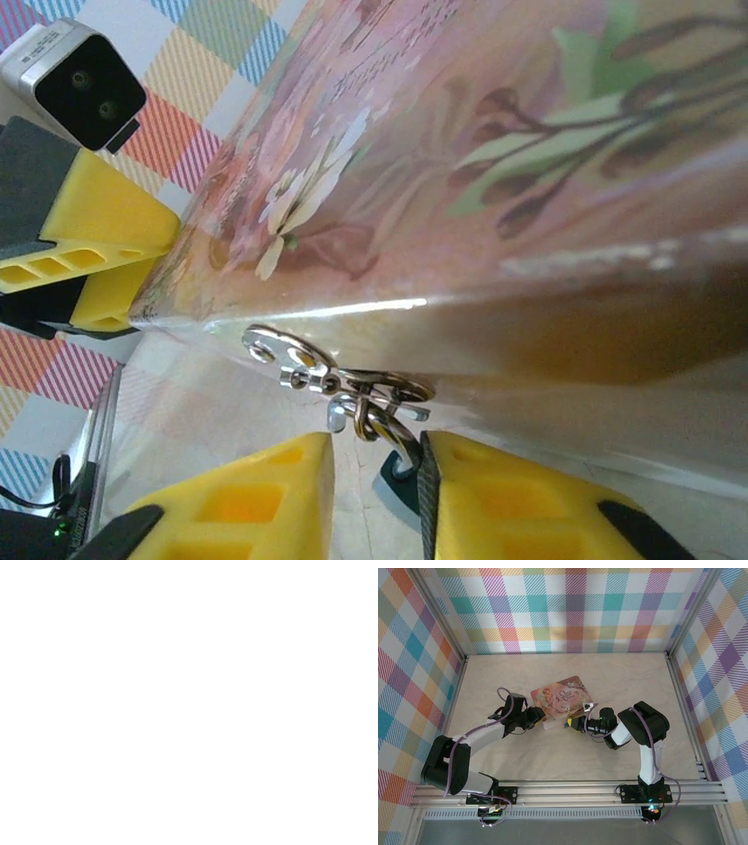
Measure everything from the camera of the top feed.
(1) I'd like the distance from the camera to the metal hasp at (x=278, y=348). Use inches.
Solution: about 2.8 inches
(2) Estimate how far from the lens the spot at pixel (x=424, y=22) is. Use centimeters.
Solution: about 6.9 centimeters
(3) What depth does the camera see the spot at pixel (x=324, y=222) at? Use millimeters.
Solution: about 61 millimeters
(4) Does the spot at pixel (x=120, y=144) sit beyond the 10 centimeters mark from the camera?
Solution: yes
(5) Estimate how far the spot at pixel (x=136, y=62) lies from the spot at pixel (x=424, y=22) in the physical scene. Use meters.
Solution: about 0.638 meters
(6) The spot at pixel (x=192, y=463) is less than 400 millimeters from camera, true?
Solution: yes
